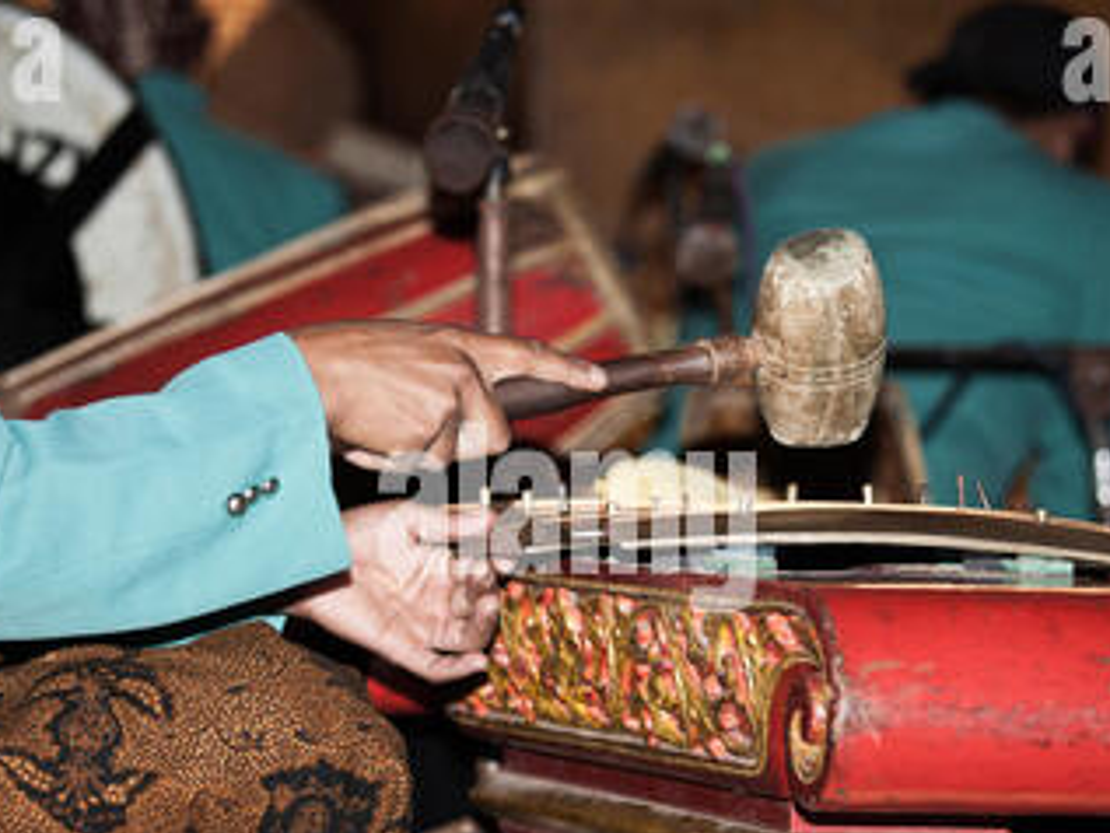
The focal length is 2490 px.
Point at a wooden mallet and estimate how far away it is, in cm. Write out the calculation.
Location: (779, 351)
Opposite edges: (509, 414), (884, 320)
Size in the image = √((884 − 509)² + (414 − 320)²) = 387 px
True size ≈ 23.9 cm
Distance from the camera = focal length × true size / size in the image = 2490 × 23.9 / 387 = 153.8 cm
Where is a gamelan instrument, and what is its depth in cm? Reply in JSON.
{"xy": [821, 761], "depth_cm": 142.7}
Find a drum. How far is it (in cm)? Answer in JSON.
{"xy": [376, 288], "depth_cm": 233.1}
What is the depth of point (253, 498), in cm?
142.4
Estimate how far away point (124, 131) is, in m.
2.459
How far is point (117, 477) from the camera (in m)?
1.398
